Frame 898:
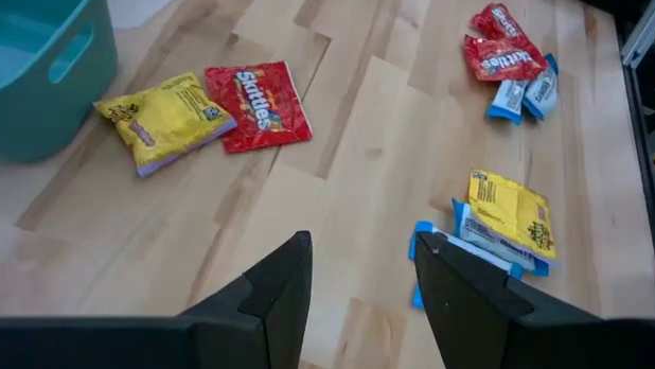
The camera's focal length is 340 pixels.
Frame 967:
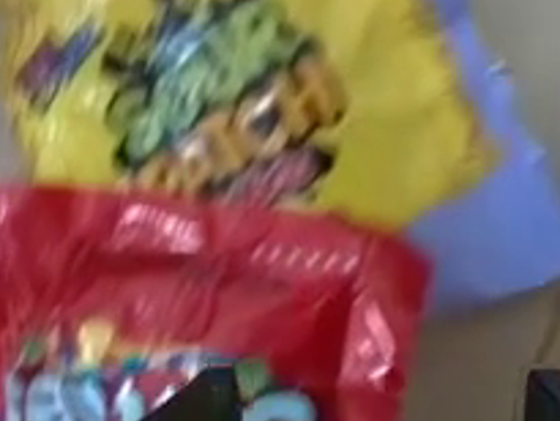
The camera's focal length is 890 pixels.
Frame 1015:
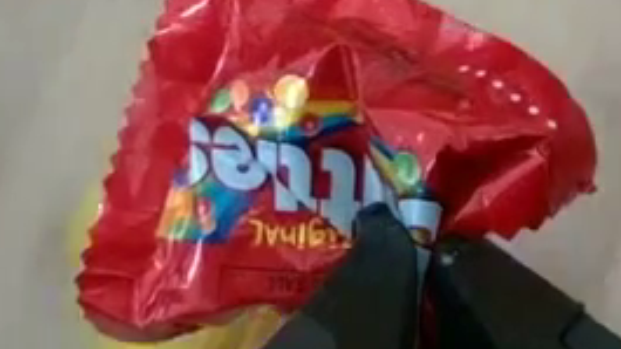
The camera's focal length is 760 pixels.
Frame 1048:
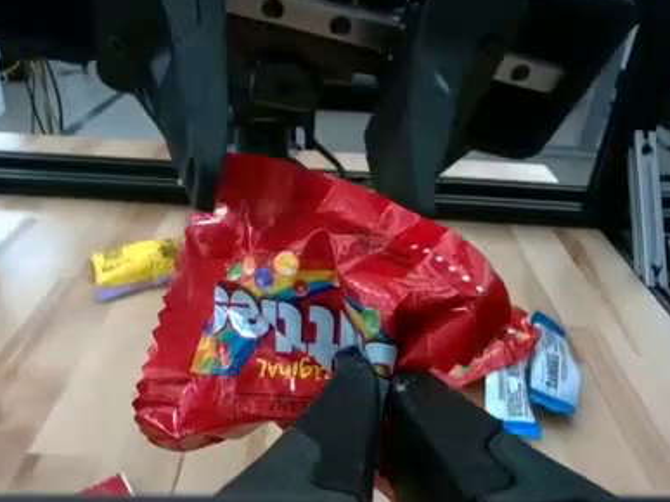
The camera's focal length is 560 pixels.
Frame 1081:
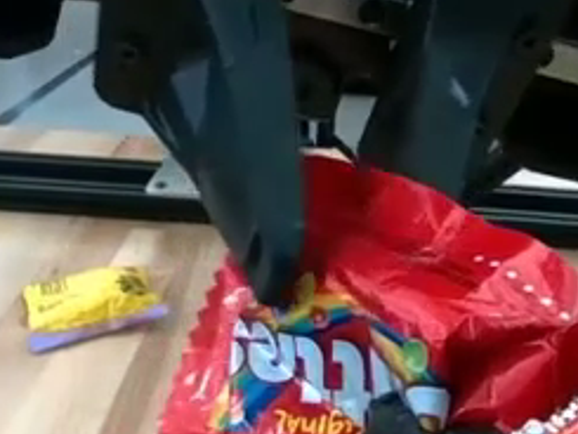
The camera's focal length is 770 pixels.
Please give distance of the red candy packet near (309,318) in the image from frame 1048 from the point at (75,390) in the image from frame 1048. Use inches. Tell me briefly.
Approximately 11.8 inches.
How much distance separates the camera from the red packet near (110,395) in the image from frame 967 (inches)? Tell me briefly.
5.2 inches or so.
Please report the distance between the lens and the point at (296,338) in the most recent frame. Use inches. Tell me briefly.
Approximately 4.2 inches.
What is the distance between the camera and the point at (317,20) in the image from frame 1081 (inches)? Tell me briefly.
It's about 6.8 inches away.
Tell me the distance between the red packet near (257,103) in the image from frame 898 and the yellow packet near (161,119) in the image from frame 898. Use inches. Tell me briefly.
Around 2.9 inches.
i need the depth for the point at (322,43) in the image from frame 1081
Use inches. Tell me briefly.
I'd estimate 7.0 inches.
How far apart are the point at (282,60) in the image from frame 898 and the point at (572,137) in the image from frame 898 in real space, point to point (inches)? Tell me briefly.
Straight line: 12.5 inches.
